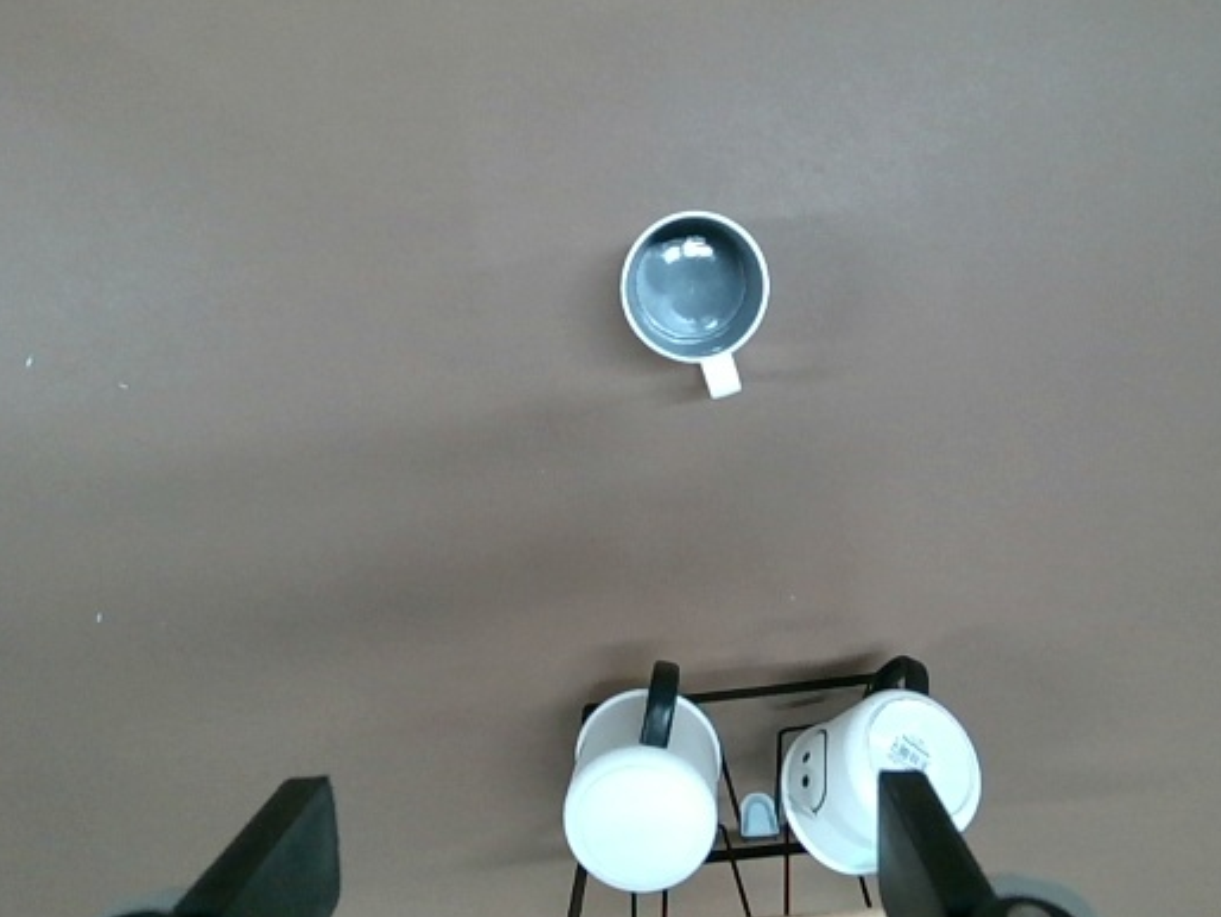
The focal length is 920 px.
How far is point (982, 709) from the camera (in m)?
0.65
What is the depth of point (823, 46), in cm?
56.3
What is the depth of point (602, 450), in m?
0.62
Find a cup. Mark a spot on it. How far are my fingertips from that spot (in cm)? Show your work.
Where the fingertips would meet: pixel (608, 789), depth ≈ 16.4 cm
Cup: pixel (697, 272), depth ≈ 57.4 cm
Ahead = object depth - fingertip depth = 57.4 - 16.4 = 41.0 cm
Right of the fingertips ≈ 2.8 cm
Down from the fingertips ≈ -17.4 cm
Distance = √(ahead² + right² + down²) = √(41.0² + 2.8² + (-17.4)²) = 44.6 cm
